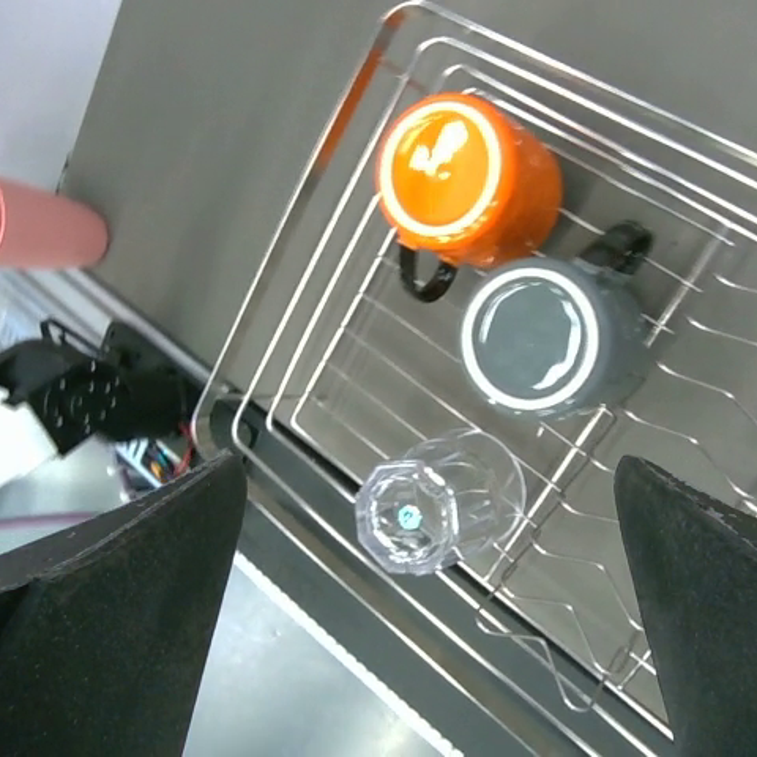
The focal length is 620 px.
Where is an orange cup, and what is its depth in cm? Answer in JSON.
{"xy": [467, 182], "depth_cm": 32.4}
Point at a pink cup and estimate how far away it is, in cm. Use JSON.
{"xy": [11, 224], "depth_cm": 50.4}
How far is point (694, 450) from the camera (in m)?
0.39
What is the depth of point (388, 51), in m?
0.46
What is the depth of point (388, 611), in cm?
48.4
